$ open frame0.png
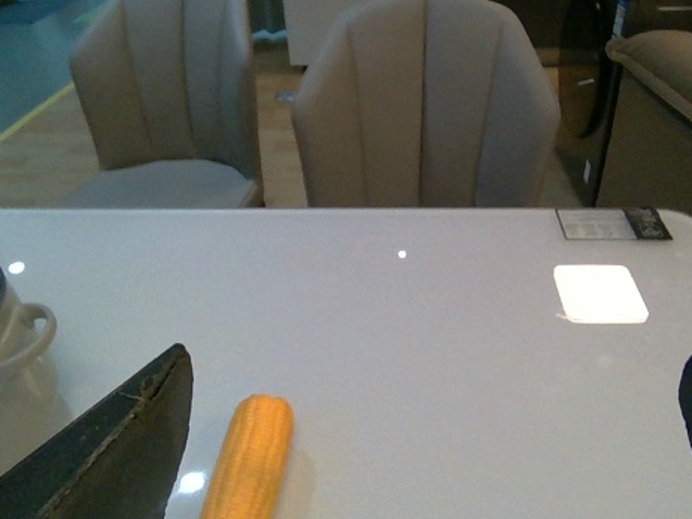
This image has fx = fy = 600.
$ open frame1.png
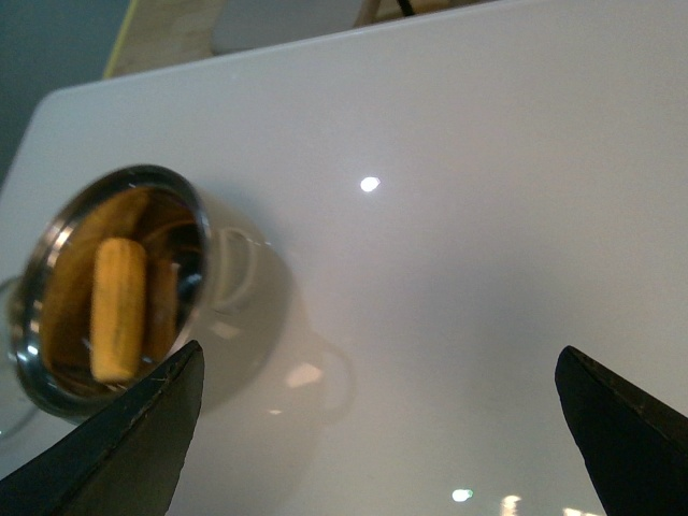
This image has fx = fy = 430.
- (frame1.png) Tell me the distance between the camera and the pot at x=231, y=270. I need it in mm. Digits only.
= 362
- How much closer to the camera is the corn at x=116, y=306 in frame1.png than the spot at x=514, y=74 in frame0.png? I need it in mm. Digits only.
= 527
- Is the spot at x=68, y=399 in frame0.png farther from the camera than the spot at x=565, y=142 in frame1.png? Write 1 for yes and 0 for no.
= 1
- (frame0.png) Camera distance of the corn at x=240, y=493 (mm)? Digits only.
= 414
